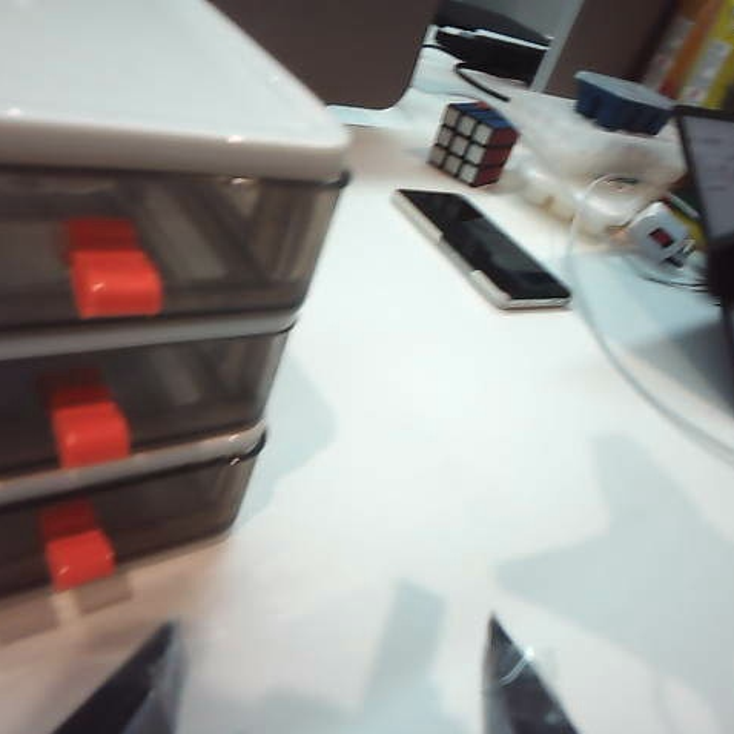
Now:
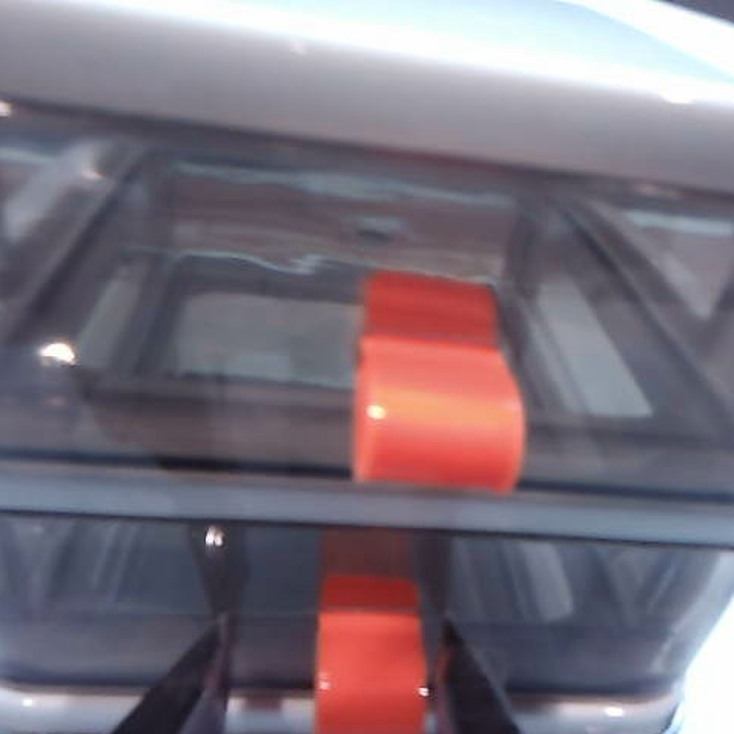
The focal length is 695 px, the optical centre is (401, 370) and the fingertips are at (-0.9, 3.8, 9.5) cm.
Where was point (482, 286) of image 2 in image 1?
[128, 221]
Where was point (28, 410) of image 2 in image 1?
out of view
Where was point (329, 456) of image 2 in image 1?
[50, 315]
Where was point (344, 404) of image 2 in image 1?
[57, 287]
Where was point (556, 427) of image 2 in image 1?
[174, 287]
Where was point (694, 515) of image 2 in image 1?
[251, 319]
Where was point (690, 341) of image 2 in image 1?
[242, 231]
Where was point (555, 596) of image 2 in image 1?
[187, 391]
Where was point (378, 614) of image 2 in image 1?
[88, 404]
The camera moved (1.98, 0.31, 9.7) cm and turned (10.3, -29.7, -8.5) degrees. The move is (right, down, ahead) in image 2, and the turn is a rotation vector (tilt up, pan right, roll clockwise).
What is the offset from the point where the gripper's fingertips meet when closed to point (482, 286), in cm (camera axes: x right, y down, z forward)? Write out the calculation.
In image 1: (128, 221)
Lens distortion: small
With the camera's turn undone = (128, 221) rotated by (-10.3, 29.7, 8.5) degrees = (517, 345)
Disparity in y = 345 - 286 = 59 px
Pixels from centre = 345 - 370 = -25 px
Depth = (focal length × move down - pixels from centre × move ahead) / disparity = (695 × 0.31 - (-25) × 9.7) / 59 = (215.45 - (-242.5)) / 59 = 457.95 / 59 = 7.8 cm
Right of the camera = (x - centre x) × depth / focal length = (482 - 401) × 7.8 / 695 = 0.9 cm
Down from the camera = (y - centre y) × depth / focal length = (286 - 370) × 7.8 / 695 = -0.9 cm
From the fingertips = (right, down, depth) - fingertips = (0.9, -0.9, 7.8) - (-0.9, 3.8, 9.5) = (1.8, -4.7, -1.7) cm
Is that point where the fingertips would close? no
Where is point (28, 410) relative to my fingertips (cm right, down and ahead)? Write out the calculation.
In image 1: out of view, so can't triangulate
Depth ≈ 8.1 cm
Right of the camera = (x - centre x) × depth / focal length = (28 - 401) × 8.1 / 695 = -4.3 cm
Down from the camera = (y - centre y) × depth / focal length = (410 - 370) × 8.1 / 695 = 0.5 cm
From the fingertips = (right, down, depth) - fingertips = (-4.3, 0.5, 8.1) - (-0.9, 3.8, 9.5) = (-3.4, -3.3, -1.4) cm
Is that point where the fingertips would close? no
